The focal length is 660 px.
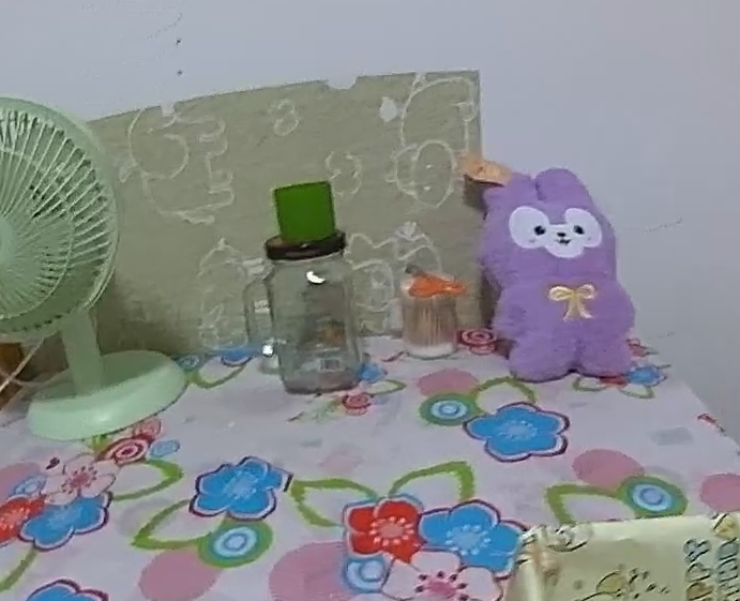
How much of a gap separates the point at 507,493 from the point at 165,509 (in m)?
0.24

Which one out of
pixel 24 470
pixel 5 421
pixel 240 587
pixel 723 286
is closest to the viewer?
pixel 240 587

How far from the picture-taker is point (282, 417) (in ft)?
1.85

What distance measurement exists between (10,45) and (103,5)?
4.62 inches

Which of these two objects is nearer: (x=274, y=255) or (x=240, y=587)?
(x=240, y=587)

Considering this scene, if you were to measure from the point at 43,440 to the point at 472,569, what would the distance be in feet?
1.41

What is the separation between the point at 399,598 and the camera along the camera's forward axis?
1.107ft

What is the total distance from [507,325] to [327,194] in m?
0.20

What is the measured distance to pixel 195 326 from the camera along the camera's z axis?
73.3 cm

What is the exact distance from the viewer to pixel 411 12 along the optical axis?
0.64 m

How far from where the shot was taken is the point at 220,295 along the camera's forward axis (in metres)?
0.72

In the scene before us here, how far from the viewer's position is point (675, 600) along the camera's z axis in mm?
233

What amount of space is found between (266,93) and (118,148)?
0.17 metres

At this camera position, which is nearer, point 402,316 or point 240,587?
point 240,587

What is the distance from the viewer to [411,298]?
64.3 cm

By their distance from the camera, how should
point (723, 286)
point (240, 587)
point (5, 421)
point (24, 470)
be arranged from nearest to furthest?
point (240, 587), point (24, 470), point (5, 421), point (723, 286)

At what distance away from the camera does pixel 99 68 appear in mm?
645

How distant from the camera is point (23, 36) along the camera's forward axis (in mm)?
627

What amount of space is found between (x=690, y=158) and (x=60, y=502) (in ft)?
2.36

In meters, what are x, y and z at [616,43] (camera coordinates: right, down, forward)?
(0.262, -0.290, 0.644)

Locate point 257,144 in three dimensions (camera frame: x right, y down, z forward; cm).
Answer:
(-11.4, -16.8, 67.8)

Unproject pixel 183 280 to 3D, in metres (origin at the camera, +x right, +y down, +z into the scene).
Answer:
(-0.205, -0.027, 0.717)
